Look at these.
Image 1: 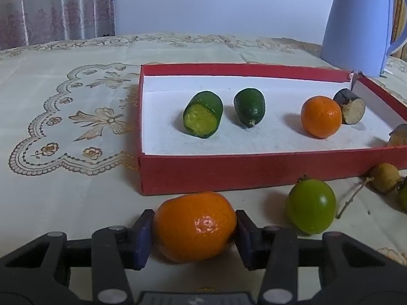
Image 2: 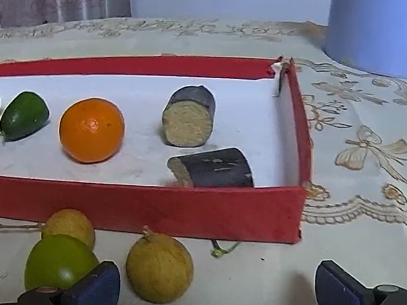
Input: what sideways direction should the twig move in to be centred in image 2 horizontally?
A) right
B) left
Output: A
